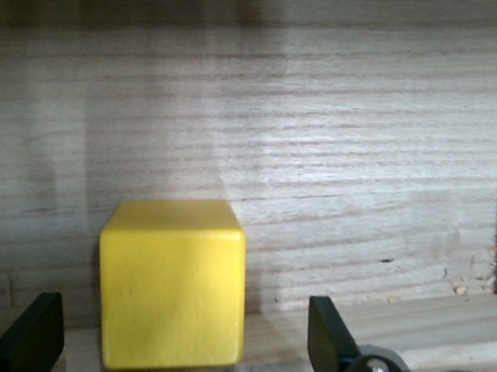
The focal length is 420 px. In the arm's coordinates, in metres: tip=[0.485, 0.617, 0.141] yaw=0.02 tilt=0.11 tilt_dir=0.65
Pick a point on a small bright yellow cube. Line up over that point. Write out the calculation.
Small bright yellow cube: at (173, 281)
Going straight down, the gripper lands at: (189, 306)
Offset right in the image: about -0.007 m
Offset up in the image: about 0.017 m
Image right, in the arm's axes = (cos(yaw), sin(yaw)) = (cos(0.02), sin(0.02)) = (1.000, 0.020)
Image up, in the arm's axes = (-sin(yaw), cos(yaw)) = (-0.020, 1.000)
Move = offset right * image right + offset up * image up = -0.007 * (1.000, 0.020) + 0.017 * (-0.020, 1.000) = (-0.007, 0.017) m
New position = tip + move = (0.485, 0.617) + (-0.007, 0.017) = (0.478, 0.634) m
Distance to move = sqrt((-0.007)^2 + 0.017^2) = 0.018 m
Lined up to begin with (within 0.02 m)? 0.018 < 0.02, so yes
